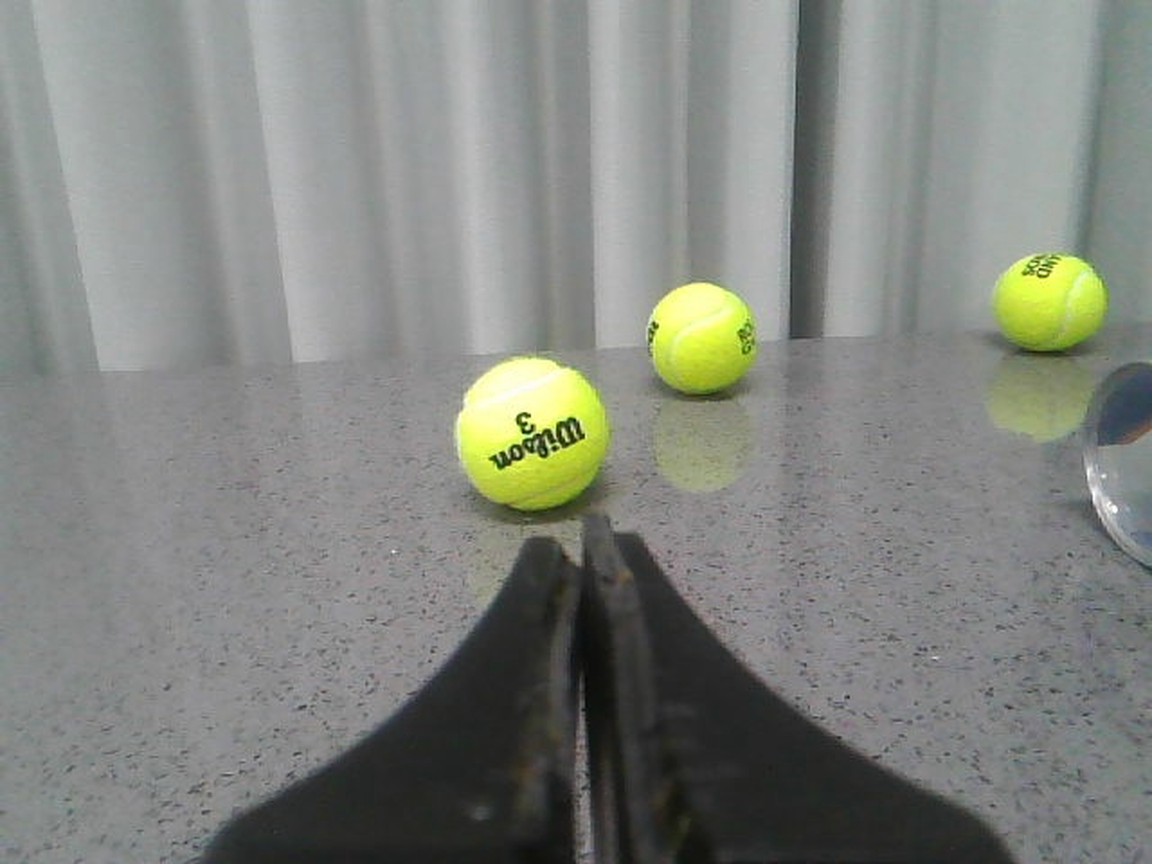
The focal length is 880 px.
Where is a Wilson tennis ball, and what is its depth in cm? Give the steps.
Pixel: (1050, 301)
Edge pixels: (1050, 252), (1050, 350)
Size in pixels = 350 − 252 = 98 px
Actual size ≈ 6.4 cm
Depth = focal length × actual size ÷ size in pixels = 880 × 6.4 ÷ 98 = 57.5 cm
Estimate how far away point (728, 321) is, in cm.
52.0
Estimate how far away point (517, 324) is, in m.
0.670
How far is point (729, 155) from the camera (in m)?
0.645
